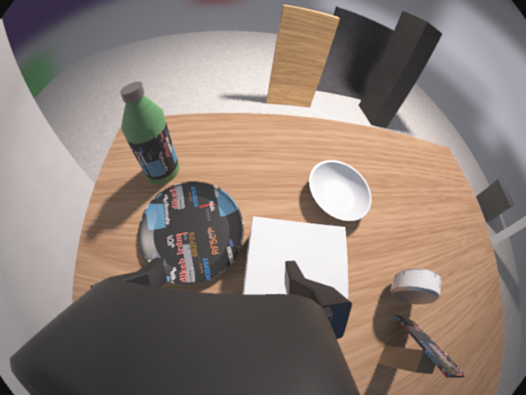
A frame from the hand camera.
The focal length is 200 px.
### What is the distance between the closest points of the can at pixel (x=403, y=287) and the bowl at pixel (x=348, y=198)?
11 cm

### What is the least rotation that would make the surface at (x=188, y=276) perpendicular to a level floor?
58 degrees

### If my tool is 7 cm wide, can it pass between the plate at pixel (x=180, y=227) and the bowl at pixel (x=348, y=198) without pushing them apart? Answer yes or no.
Yes

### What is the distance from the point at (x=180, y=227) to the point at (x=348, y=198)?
28 cm

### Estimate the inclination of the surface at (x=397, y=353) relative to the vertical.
0 degrees

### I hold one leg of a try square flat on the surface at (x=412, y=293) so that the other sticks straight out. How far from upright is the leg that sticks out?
89 degrees

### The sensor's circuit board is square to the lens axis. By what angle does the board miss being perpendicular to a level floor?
60 degrees

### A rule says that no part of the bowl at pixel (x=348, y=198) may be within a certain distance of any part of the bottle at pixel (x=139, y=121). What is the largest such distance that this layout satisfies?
22 cm

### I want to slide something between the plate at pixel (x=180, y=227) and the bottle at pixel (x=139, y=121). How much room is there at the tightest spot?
2 cm

